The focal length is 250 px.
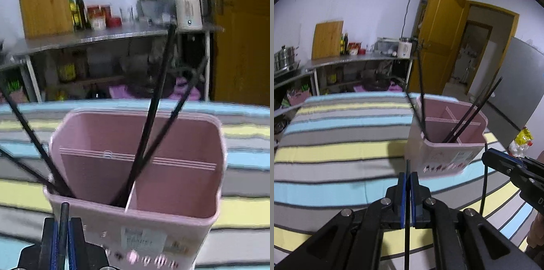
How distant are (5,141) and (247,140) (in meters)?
0.474

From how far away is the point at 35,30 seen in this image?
139.1cm

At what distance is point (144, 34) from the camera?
1214mm

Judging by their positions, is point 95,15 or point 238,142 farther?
point 95,15

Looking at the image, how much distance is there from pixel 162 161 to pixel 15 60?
3.767 ft

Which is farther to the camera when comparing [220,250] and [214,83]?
[214,83]

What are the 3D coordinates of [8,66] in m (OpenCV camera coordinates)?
(-0.593, -0.355, 1.058)

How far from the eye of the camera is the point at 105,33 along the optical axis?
125.8 cm

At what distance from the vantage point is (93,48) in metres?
1.499

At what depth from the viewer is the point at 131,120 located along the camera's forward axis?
0.804 ft

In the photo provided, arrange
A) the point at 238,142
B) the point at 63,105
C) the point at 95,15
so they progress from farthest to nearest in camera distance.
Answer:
the point at 95,15, the point at 63,105, the point at 238,142

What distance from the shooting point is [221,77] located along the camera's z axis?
157.0 cm

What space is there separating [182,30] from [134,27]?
29.0 centimetres

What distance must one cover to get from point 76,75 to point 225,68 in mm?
999

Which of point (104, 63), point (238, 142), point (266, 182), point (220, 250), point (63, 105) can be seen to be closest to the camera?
point (220, 250)

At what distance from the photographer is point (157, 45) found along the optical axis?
5.136 ft

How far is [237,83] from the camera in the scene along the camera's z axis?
5.357 feet

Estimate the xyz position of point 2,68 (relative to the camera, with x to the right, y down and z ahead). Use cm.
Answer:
(-62.8, -34.7, 105.4)

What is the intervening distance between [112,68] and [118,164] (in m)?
1.454

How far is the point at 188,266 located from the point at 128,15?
1.594 m

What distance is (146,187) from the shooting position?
21.9 cm

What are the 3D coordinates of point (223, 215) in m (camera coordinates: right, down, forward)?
(0.122, 0.098, 0.297)

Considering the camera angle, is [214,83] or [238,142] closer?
[238,142]
